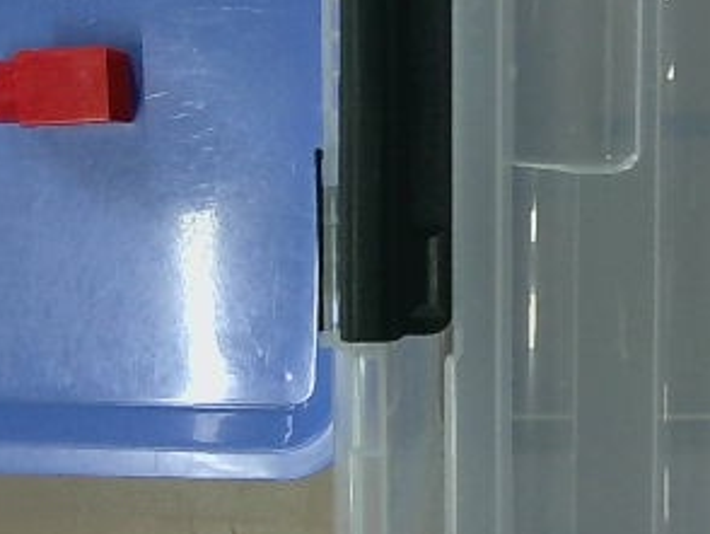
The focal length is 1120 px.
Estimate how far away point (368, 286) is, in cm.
31.4
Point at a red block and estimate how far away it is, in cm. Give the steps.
Position in the image: (56, 88)
Opposite edges: (56, 49), (56, 126)
Apparent size = 126 − 49 = 77 px
Actual size ≈ 3.2 cm
Distance from the camera = focal length × actual size ÷ apparent size = 1120 × 3.2 ÷ 77 = 46.5 cm
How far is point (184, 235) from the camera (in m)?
0.488
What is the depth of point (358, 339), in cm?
31.4
